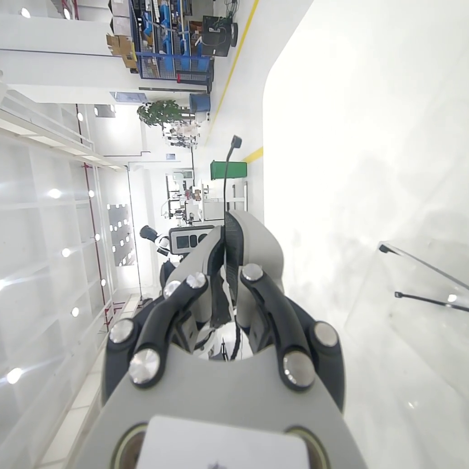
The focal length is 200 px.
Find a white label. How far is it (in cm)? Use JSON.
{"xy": [179, 447], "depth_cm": 4.5}
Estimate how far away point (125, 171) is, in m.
6.313
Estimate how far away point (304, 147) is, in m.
0.292
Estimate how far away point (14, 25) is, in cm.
324.8
